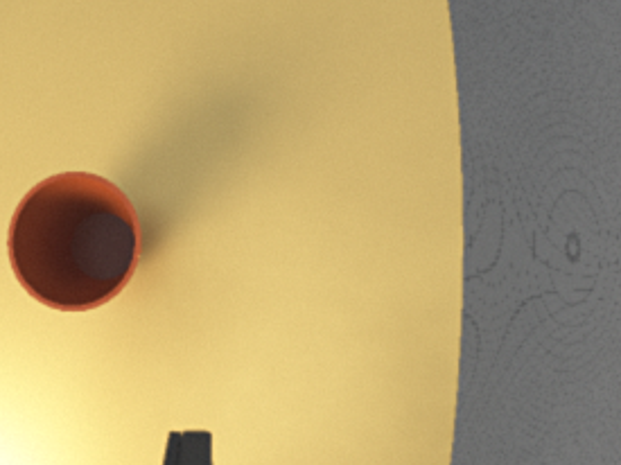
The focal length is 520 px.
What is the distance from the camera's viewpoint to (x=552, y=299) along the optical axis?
1.36m

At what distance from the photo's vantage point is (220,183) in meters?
0.34

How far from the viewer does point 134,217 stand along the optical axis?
244mm

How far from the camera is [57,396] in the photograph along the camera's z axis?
1.008 feet

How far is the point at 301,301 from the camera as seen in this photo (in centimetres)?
34.4

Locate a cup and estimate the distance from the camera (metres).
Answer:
(73,242), 0.312 metres

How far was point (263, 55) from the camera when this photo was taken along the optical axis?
1.143 ft

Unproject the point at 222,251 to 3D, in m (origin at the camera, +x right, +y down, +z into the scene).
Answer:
(-0.057, 0.012, 0.335)

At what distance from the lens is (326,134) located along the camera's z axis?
35.4cm

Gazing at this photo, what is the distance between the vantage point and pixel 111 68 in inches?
12.88
